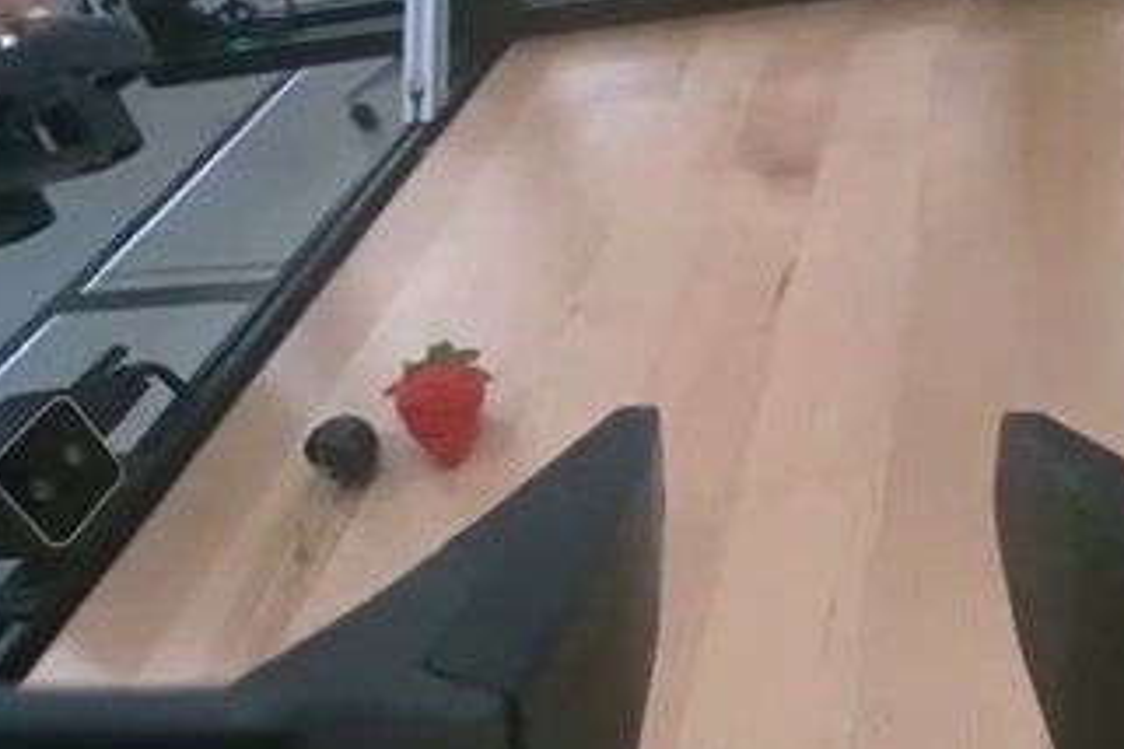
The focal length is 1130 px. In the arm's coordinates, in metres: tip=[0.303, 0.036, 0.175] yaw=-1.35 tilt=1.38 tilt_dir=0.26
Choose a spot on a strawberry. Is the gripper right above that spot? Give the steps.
Strawberry: at (435, 393)
Going straight down, the gripper lands: below the picture
Offset right in the picture ≈ -0.147 m
Offset up in the picture ≈ 0.248 m
Picture right, in the arm's axes = (cos(yaw), sin(yaw)) = (cos(-1.35), sin(-1.35)) = (0.219, -0.976)
Picture up, in the arm's axes = (-sin(yaw), cos(yaw)) = (0.976, 0.219)
Move = offset right × picture right + offset up × picture up = -0.147 × (0.219, -0.976) + 0.248 × (0.976, 0.219) = (0.210, 0.198) m
Goal = tip + move = (0.303, 0.036) + (0.210, 0.198) = (0.513, 0.234) m
Length of the move = √(0.210² + 0.198²) = 0.289 m
Lined up (within 0.02 m)? 0.289 ≥ 0.02, so no
